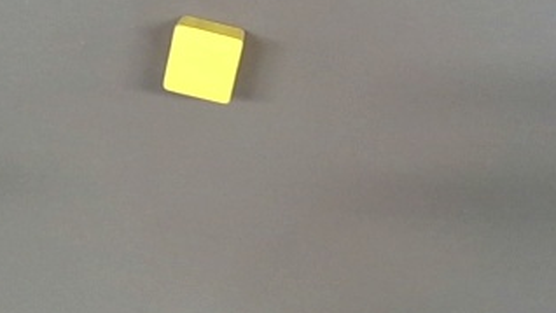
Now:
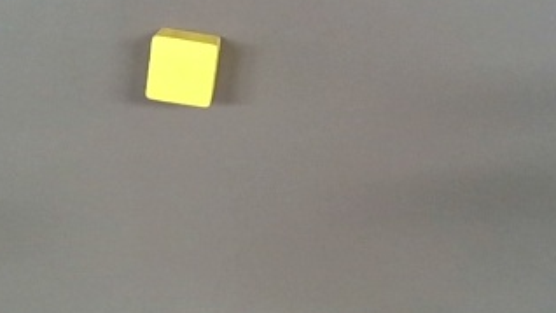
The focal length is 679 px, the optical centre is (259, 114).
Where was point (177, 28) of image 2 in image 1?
[200, 18]
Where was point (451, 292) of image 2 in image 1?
[455, 308]
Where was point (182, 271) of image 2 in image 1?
[183, 266]
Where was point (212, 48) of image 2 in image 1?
[236, 42]
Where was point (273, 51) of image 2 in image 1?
[298, 49]
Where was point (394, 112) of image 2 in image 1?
[416, 122]
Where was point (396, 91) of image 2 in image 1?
[420, 101]
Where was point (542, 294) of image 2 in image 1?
out of view
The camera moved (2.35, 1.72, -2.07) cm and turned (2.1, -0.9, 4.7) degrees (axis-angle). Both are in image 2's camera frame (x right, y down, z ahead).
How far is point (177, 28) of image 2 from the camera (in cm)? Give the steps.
Same point in image 1: (200, 18)
Lens distortion: small
With the camera's turn undone = (200, 18) rotated by (-2.1, 0.9, -4.7) degrees = (204, 48)
Shift in x = 204 − 177 = 27 px
Pixels from centre = 204 − 259 = -55 px
Depth = (focal length × move right − pixels from centre × move ahead) / shift = (679 × 2.35 − (-55) × (-2.07)) / 27 = (1595.65 − 113.85) / 27 = 1481.8 / 27 = 54.9 cm
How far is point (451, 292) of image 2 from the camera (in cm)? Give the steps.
Same point in image 1: (455, 308)
Lens distortion: small
With the camera's turn undone = (455, 308) rotated by (-2.1, 0.9, -4.7) degrees = (485, 319)
Shift in x = 485 − 451 = 34 px
Pixels from centre = 485 − 259 = 226 px
Depth = (focal length × move right − pixels from centre × move ahead) / shift = (679 × 2.35 − 226 × (-2.07)) / 34 = (1595.65 − (-467.82)) / 34 = 2063.47 / 34 = 60.7 cm
